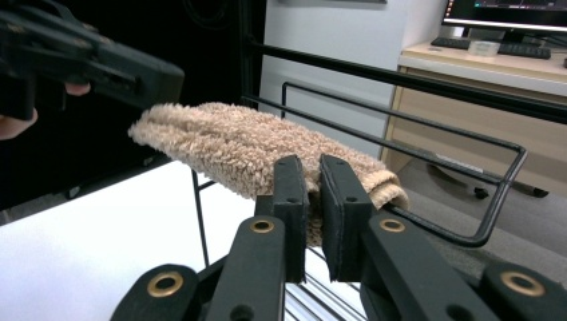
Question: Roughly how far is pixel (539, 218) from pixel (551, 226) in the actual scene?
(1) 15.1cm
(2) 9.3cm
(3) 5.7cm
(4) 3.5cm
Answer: (3) 5.7cm

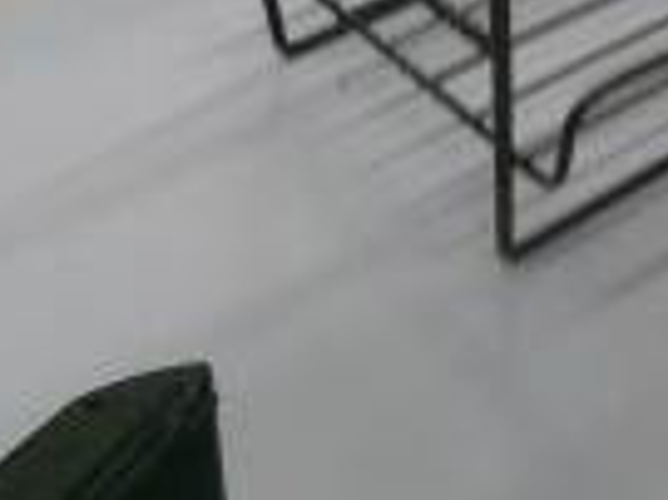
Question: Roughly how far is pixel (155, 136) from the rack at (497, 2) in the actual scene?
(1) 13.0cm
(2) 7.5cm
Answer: (1) 13.0cm

